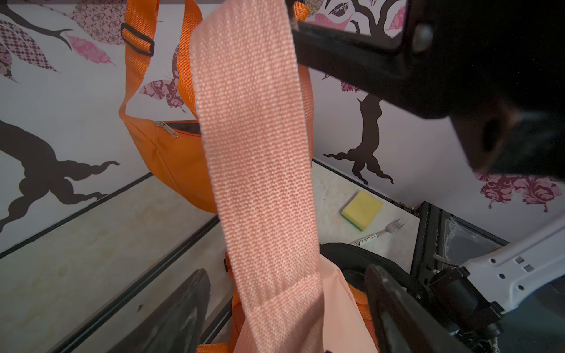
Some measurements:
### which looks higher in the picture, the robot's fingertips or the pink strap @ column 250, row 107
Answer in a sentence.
The pink strap @ column 250, row 107 is higher in the picture.

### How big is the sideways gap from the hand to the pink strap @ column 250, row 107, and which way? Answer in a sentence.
Centering the tool tip on the pink strap @ column 250, row 107 calls for a sideways translation of 1.1 cm to the left.

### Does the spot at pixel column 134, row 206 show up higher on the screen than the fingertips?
Yes.

